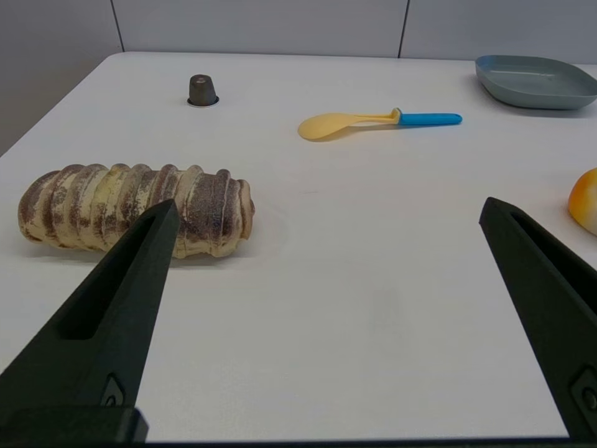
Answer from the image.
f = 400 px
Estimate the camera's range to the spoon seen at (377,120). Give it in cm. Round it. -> Roughly 41 cm from the viewpoint.
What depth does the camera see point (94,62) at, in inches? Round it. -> 23 in from the camera.
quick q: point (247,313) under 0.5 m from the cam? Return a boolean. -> True
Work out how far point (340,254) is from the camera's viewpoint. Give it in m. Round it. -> Around 0.27 m.
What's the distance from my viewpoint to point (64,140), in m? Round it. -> The camera is 0.38 m from point (64,140).
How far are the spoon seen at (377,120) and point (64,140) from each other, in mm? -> About 304 mm, straight-line.
